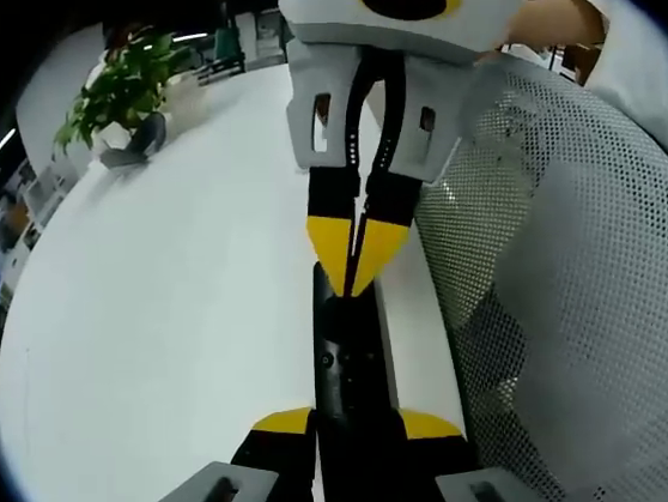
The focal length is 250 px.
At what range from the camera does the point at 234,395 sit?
0.427ft

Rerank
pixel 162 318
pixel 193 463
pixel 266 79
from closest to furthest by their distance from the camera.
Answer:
pixel 193 463, pixel 162 318, pixel 266 79

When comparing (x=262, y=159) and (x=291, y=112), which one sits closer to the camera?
(x=291, y=112)

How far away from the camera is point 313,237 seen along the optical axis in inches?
4.88

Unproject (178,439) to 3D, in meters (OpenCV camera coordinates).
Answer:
(-0.108, 0.117, 0.109)

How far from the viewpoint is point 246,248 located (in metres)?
0.207

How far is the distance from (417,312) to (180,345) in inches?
6.81

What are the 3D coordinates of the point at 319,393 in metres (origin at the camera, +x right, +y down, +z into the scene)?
(-0.009, 0.074, 0.118)

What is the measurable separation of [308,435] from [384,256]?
0.090m

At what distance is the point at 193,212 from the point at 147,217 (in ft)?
0.293

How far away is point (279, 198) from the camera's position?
247 mm

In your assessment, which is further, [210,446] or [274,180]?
[274,180]

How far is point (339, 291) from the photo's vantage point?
0.458 feet

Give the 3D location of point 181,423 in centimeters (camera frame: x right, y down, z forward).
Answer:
(-10.7, 10.8, 11.7)

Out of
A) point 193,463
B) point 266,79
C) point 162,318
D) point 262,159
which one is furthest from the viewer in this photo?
point 266,79

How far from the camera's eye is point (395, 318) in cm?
15.5

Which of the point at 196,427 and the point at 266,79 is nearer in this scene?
the point at 196,427

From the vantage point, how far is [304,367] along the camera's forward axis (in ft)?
0.459

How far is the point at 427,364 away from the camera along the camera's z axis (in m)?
0.132

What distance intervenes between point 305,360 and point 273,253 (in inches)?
3.58

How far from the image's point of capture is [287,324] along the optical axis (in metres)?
0.159
